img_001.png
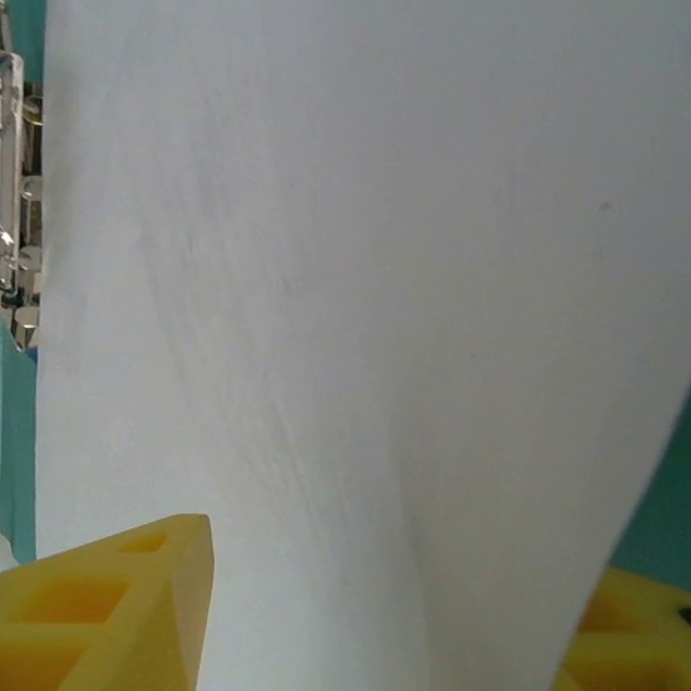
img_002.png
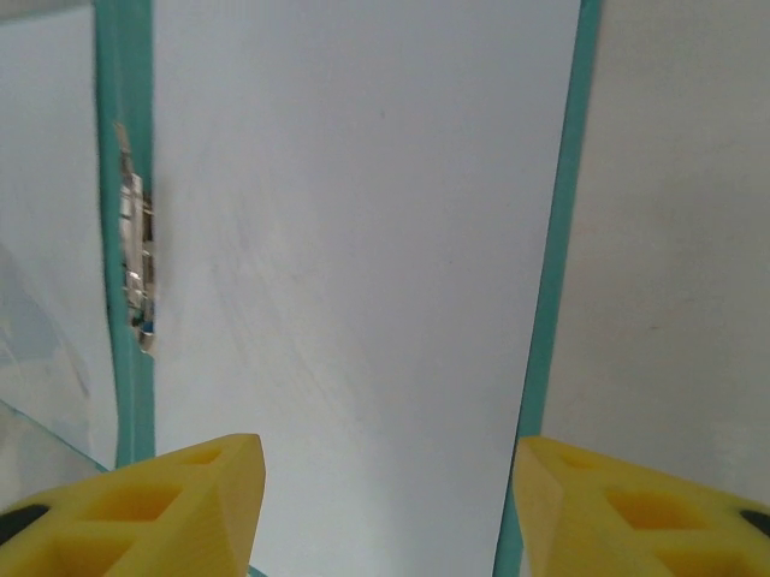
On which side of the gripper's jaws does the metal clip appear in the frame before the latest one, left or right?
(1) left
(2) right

1

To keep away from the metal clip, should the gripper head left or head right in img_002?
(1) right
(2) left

1

